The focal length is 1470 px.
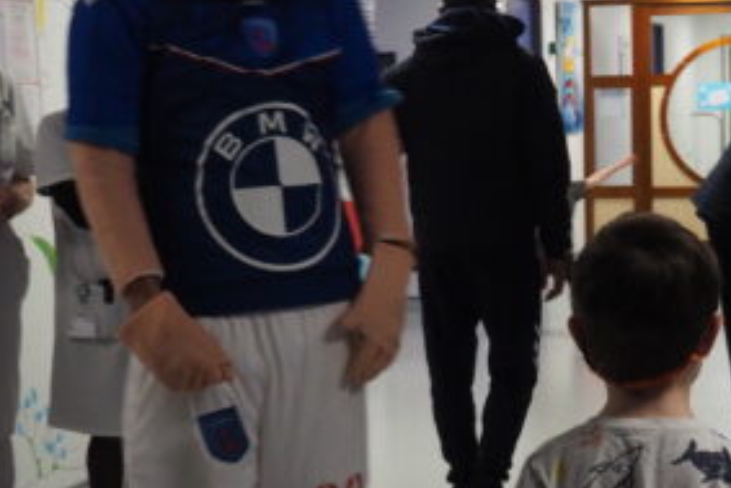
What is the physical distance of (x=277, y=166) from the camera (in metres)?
2.27

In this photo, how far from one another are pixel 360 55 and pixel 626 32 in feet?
33.2

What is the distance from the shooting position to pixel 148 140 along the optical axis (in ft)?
7.48

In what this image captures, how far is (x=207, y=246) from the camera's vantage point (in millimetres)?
2250

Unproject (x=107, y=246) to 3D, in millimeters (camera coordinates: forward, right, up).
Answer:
(2214, -378, -6)

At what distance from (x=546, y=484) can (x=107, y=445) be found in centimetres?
246

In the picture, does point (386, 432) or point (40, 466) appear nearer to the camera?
point (40, 466)

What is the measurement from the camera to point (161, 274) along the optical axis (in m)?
2.22

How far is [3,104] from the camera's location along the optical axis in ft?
11.7

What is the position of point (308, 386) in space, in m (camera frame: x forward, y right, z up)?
(2.30, -0.09, -0.22)

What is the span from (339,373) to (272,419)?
129 millimetres

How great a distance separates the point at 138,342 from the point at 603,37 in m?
10.6

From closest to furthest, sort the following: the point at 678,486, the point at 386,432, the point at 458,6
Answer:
the point at 678,486 → the point at 458,6 → the point at 386,432

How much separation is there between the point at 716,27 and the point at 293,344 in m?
12.8

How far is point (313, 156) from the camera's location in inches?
91.0

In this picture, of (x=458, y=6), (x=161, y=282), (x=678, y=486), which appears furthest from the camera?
(x=458, y=6)

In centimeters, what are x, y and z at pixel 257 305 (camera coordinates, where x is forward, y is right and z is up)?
(227, -16, -10)

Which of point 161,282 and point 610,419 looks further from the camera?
point 161,282

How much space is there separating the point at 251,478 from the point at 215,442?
105 mm

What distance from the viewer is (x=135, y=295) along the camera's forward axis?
2.20 m

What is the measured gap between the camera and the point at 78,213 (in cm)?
263

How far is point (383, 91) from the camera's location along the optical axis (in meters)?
2.43

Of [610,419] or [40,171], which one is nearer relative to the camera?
[610,419]
